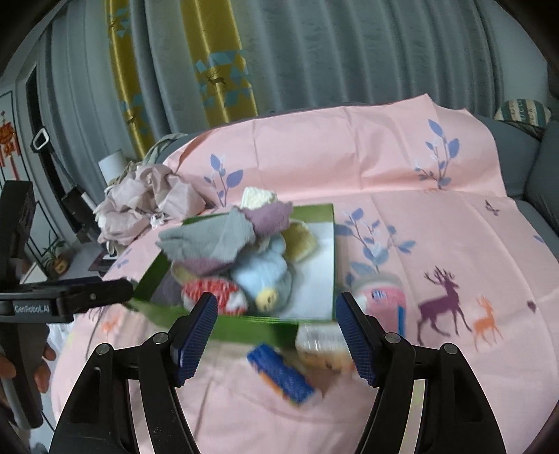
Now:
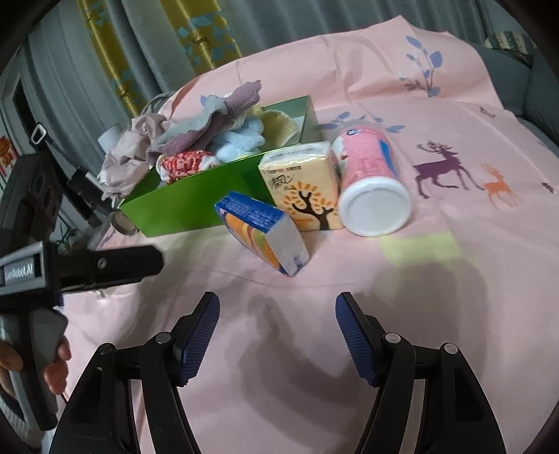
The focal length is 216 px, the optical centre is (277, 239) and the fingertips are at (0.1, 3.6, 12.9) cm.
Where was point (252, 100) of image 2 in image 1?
[282, 227]
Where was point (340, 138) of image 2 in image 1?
[364, 296]
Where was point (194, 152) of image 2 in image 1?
[220, 286]
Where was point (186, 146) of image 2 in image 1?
[209, 271]
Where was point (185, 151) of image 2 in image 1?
[208, 275]
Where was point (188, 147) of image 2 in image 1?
[212, 272]
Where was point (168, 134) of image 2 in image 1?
[185, 234]
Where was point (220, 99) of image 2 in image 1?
[249, 223]
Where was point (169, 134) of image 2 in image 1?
[186, 234]
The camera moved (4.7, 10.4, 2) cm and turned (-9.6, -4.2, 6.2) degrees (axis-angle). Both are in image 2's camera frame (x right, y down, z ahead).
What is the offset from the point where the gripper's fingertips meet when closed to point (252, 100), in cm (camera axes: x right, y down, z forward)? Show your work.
Same point in image 1: (282, 227)
Lens distortion: too large to triangulate
Depth by eye ≈ 20.8 cm
Right of the camera ≈ -2.8 cm
Down from the camera ≈ -15.8 cm
Offset = (right, down, depth) − fingertips = (-2.8, -15.8, 20.8) − (0.1, 3.6, 12.9) = (-2.9, -19.4, 7.9) cm
Between the fingers? no
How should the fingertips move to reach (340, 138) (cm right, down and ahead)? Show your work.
Same point in image 1: (364, 296)
Lens distortion: too large to triangulate
Depth by eye ≈ 17.3 cm
Right of the camera ≈ 5.7 cm
Down from the camera ≈ -9.0 cm
Offset = (right, down, depth) − fingertips = (5.7, -9.0, 17.3) − (0.1, 3.6, 12.9) = (5.6, -12.6, 4.4) cm
Between the fingers? no
